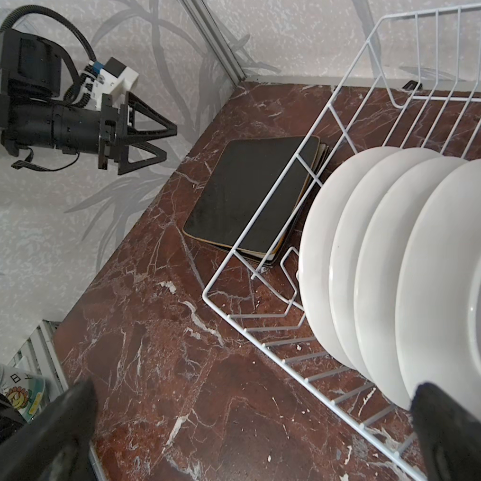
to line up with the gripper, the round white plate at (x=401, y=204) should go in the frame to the left.
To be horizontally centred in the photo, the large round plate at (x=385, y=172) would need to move left.
